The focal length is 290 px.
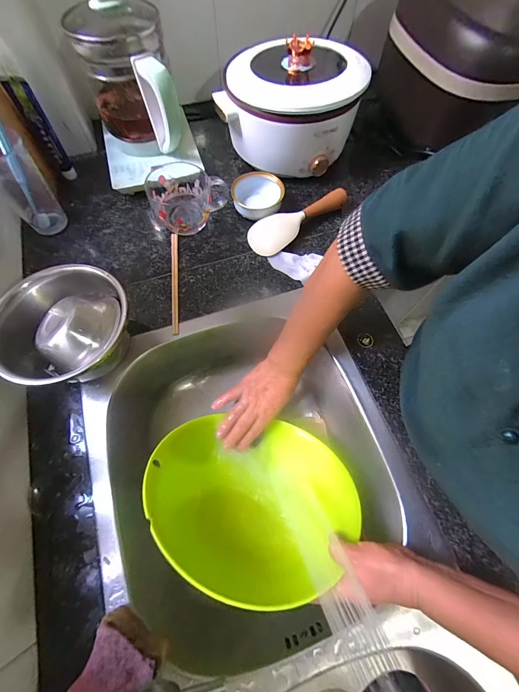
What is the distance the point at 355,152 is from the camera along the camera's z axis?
25.54 inches

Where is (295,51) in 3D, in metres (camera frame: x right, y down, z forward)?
(0.061, -0.504, 0.497)

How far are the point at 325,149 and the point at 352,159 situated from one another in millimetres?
142

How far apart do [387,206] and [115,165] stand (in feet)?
1.856

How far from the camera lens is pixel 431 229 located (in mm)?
235

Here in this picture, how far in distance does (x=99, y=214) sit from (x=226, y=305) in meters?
0.333

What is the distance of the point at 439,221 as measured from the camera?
0.229 meters

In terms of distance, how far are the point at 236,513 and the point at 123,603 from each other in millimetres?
166

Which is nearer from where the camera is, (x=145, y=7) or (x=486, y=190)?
(x=486, y=190)

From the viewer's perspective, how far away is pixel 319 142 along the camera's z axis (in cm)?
53.1

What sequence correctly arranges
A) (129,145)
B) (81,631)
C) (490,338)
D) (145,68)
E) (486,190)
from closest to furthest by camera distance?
(486,190) → (490,338) → (81,631) → (145,68) → (129,145)

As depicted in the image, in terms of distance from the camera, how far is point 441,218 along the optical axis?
22.7 centimetres

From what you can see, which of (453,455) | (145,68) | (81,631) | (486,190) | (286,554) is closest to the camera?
(486,190)

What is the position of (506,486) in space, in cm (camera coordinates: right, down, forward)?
(18.9, 10.8, 22.2)

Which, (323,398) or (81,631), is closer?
(81,631)

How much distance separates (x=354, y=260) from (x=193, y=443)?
35.4cm

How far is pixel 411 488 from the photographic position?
0.386 meters

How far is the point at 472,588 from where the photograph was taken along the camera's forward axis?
11.05 inches

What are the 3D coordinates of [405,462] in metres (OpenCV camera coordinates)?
(0.200, 0.160, 0.397)

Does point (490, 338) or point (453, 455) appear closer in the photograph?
point (490, 338)

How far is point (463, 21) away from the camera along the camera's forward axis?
0.464m

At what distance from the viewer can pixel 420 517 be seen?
36.9 centimetres

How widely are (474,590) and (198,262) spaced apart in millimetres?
557
